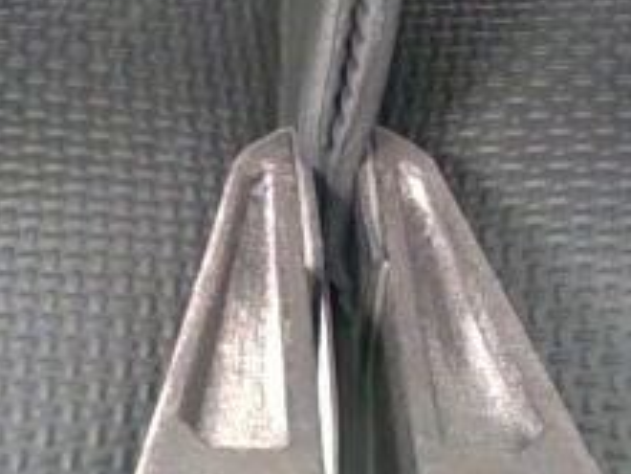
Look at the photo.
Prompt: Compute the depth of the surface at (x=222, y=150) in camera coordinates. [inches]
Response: 5.5 inches

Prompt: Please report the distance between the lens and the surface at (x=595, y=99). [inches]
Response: 5.9 inches

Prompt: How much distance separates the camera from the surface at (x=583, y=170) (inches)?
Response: 5.8 inches

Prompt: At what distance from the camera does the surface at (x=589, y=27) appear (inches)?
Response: 6.1 inches

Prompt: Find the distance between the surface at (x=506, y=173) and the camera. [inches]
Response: 5.8 inches

